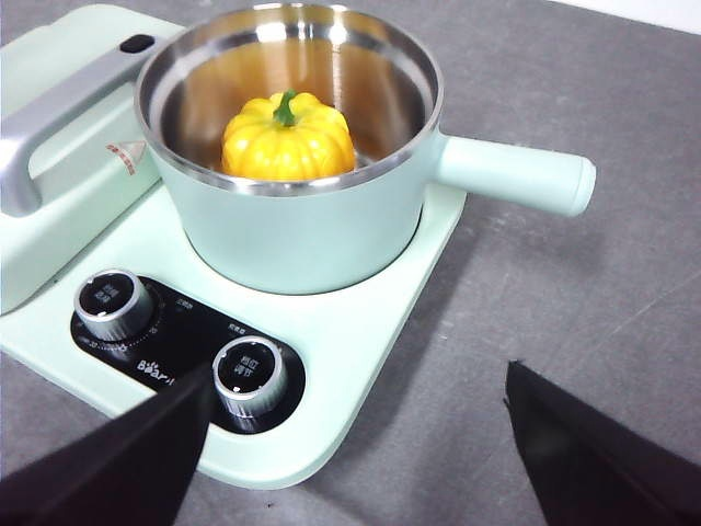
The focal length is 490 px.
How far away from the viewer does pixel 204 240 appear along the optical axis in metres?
0.269

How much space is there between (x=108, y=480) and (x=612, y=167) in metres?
0.451

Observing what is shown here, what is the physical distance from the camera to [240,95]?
311 mm

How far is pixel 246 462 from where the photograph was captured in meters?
0.225

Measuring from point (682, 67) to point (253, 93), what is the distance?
47.4 centimetres

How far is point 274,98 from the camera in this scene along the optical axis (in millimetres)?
310

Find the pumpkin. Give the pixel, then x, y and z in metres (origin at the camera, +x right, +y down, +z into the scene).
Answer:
(288,138), at (-0.041, -0.071, 0.285)

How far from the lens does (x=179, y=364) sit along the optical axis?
251 millimetres

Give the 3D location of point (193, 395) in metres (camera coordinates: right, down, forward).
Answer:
(-0.036, 0.029, 0.107)

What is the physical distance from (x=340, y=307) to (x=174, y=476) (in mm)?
177

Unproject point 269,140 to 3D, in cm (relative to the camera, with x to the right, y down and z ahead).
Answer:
(-5.1, -6.9, 28.4)

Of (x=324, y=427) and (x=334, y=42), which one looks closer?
(x=324, y=427)

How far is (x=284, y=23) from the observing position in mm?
302

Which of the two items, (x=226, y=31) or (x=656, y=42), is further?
(x=656, y=42)

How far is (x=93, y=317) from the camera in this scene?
246 mm

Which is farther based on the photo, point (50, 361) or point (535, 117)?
point (535, 117)

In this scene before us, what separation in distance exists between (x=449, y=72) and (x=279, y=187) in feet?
1.207

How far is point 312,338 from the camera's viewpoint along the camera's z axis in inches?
10.36
